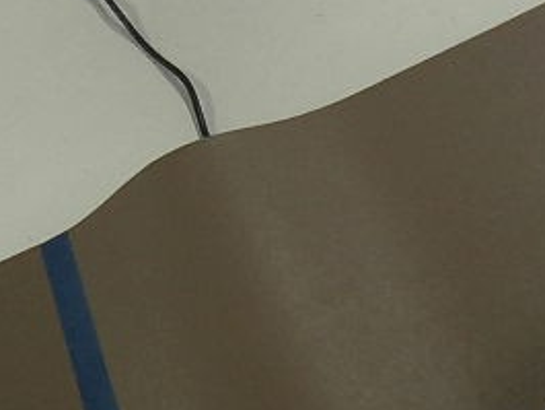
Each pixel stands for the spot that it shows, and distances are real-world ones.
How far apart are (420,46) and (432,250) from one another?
8.65 inches

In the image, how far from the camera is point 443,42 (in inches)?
18.35

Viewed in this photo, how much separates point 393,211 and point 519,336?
0.182 feet

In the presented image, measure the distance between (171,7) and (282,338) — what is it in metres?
0.313

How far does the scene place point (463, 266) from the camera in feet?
0.862

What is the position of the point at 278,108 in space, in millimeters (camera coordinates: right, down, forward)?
(3, -46, 471)

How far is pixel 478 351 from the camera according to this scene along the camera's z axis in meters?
0.246

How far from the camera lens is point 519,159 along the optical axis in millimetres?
279

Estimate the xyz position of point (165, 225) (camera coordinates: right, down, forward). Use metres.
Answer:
(-0.033, 0.007, 0.299)

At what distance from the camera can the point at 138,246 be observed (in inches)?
11.75

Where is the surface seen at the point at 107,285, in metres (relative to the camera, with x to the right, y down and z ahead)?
(-0.050, 0.025, 0.293)

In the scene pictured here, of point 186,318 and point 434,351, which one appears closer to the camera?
point 434,351

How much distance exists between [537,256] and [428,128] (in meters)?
0.057

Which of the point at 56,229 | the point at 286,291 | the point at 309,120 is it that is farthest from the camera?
the point at 56,229

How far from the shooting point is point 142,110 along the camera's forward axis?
49.5 centimetres

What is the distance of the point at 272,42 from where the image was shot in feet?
1.637

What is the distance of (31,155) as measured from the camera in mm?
498

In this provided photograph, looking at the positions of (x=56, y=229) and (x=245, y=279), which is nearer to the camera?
(x=245, y=279)

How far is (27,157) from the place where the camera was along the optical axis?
49.8cm

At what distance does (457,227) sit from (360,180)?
0.035 m

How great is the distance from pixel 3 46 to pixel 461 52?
329 mm

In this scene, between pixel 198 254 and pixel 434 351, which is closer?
pixel 434 351

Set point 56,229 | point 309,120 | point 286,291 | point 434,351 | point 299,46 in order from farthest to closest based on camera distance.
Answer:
point 299,46, point 56,229, point 309,120, point 286,291, point 434,351
